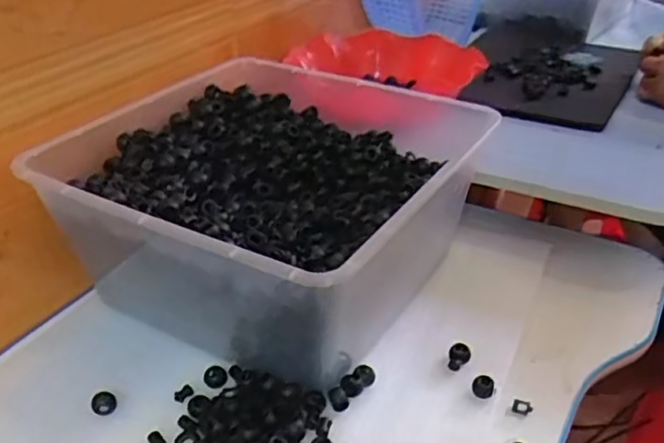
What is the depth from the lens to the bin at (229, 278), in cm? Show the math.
Edge pixels: (17, 156), (425, 282)
True span across the view ≈ 38.0 cm
Span in the image = √((425 − 17)² + (282 − 156)²) = 427 px
Focal length ≈ 620 px
Depth = focal length × true span / span in the image = 620 × 38.0 / 427 = 55.2 cm
